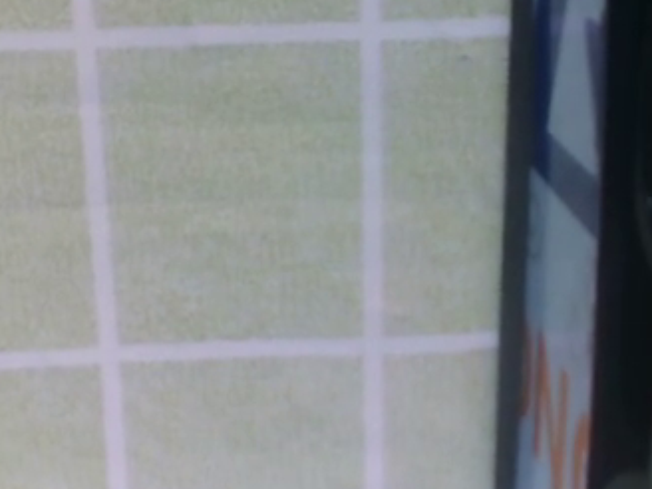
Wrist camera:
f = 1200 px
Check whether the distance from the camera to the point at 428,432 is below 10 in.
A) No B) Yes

B

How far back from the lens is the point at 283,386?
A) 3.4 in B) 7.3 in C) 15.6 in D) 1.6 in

B

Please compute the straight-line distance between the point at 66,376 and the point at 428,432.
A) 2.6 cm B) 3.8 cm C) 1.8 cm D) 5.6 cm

D

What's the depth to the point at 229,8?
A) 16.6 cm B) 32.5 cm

A

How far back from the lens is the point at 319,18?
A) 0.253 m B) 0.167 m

B

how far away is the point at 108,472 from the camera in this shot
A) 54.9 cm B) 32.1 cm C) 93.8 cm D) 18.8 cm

D

